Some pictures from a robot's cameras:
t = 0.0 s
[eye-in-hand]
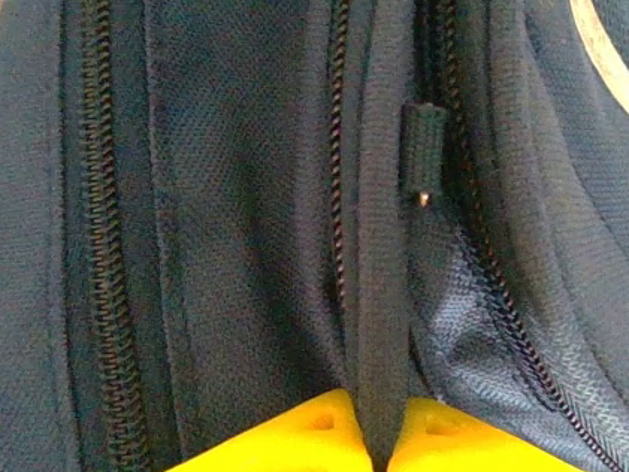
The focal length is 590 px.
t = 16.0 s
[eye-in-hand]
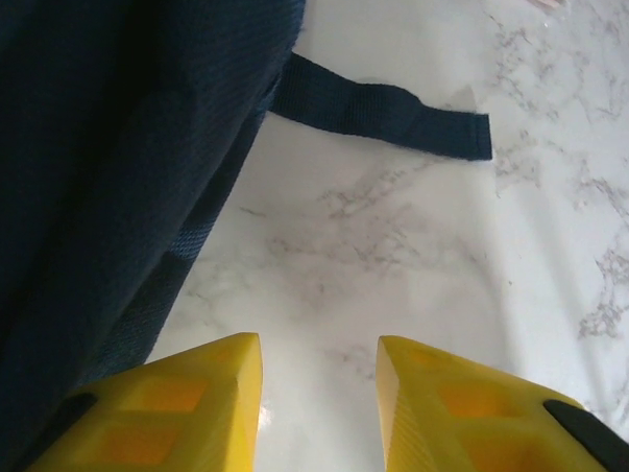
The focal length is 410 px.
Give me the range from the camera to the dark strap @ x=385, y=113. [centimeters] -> 16.8 cm
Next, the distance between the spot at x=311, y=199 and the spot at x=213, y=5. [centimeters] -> 7.4 cm
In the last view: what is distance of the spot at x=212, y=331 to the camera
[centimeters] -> 13.0 cm
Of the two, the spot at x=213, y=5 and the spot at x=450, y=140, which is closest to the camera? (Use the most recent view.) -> the spot at x=213, y=5
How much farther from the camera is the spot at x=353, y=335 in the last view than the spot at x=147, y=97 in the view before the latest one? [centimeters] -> 6.3 cm
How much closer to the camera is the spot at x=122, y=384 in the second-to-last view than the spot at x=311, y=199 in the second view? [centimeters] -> 5.5 cm
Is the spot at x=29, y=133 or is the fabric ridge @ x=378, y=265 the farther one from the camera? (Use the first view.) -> the spot at x=29, y=133
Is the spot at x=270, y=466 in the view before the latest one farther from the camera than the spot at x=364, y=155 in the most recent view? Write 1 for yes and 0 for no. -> 0
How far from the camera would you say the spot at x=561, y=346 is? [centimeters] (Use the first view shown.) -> 8.6 cm
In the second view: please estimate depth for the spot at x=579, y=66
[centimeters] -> 27.9 cm
